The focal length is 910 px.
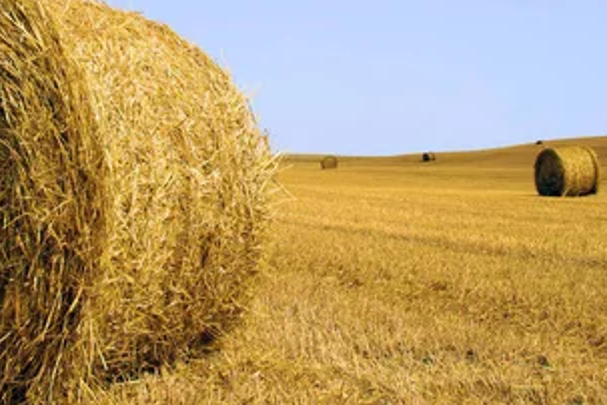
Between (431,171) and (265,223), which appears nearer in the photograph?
(265,223)

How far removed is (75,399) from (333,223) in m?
9.37

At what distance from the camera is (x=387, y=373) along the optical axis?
519 centimetres

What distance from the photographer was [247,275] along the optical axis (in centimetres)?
575

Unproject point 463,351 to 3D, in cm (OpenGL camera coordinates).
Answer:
(99, -92, -590)

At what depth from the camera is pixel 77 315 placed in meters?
4.27

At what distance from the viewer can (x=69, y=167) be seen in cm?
417

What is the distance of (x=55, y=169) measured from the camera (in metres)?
4.18

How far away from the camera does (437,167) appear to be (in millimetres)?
46689

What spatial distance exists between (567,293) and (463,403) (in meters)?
3.46

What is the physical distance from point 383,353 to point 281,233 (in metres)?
6.50

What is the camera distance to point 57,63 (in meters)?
4.23

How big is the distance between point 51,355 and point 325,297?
3546mm

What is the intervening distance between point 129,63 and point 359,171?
3656 cm

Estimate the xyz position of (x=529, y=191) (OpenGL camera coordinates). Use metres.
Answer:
(6.43, 0.35, -26.82)

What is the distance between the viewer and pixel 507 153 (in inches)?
2216

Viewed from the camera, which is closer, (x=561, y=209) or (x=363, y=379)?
(x=363, y=379)

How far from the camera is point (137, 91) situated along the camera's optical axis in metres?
4.77

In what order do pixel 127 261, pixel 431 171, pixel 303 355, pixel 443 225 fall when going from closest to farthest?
pixel 127 261, pixel 303 355, pixel 443 225, pixel 431 171

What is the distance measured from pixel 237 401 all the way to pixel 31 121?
68.0 inches

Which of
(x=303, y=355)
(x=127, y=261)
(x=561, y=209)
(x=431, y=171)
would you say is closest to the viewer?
(x=127, y=261)

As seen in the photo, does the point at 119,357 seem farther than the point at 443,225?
No

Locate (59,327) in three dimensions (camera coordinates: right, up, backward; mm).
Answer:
(-1153, -592, -4276)
